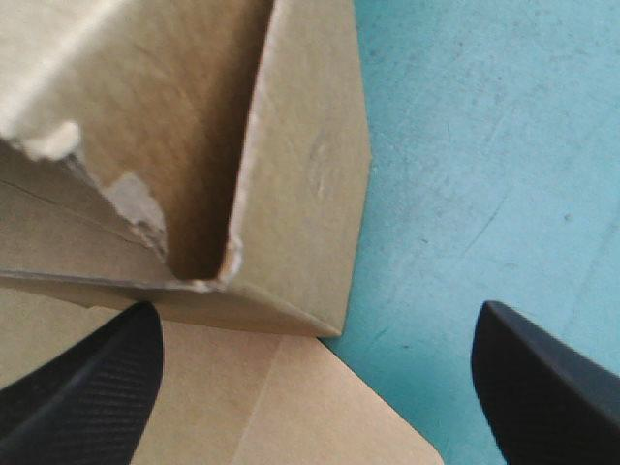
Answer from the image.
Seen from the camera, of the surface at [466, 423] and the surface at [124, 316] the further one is the surface at [466, 423].
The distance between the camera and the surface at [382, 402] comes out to 23.9 cm.
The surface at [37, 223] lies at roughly 29.2 cm from the camera.
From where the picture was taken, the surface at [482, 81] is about 28.1 cm away.
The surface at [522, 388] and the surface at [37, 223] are 28.6 cm apart.
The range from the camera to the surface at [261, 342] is 25.6 cm.
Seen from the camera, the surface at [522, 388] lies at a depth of 9.7 cm.
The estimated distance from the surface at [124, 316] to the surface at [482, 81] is 24.5 cm.
